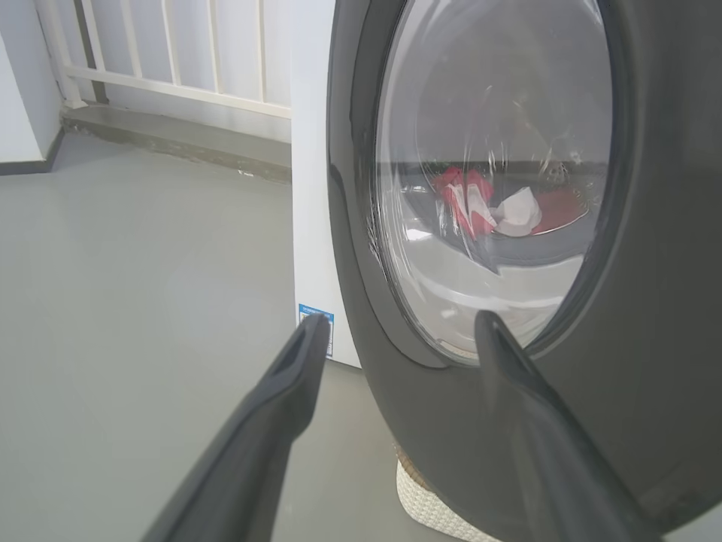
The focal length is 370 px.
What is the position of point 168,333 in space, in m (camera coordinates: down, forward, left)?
(0.120, 0.727, 0.364)

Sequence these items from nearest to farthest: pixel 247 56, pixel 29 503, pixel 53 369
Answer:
pixel 29 503, pixel 53 369, pixel 247 56

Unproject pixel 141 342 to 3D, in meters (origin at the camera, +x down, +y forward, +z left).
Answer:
(0.133, 0.705, 0.404)

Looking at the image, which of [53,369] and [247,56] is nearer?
[53,369]

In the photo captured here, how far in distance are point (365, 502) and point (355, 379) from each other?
212 millimetres

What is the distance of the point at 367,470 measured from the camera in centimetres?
52.6

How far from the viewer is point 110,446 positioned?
21.13 inches

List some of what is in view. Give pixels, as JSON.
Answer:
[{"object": "white railing", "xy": [167, 53]}, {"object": "door", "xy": [708, 263]}, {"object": "glass", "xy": [499, 211]}]

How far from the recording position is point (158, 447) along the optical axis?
54.2cm

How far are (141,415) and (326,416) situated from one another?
28.3 centimetres

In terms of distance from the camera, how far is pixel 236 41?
991mm

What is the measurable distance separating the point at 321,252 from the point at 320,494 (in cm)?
34.5

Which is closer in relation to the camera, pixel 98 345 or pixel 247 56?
pixel 98 345

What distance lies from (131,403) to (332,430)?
320 mm

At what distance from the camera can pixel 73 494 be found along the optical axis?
47.9 centimetres

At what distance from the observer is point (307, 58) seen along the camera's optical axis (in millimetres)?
424

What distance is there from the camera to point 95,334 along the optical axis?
71.3cm

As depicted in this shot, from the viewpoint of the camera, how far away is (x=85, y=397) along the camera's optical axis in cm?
60.2
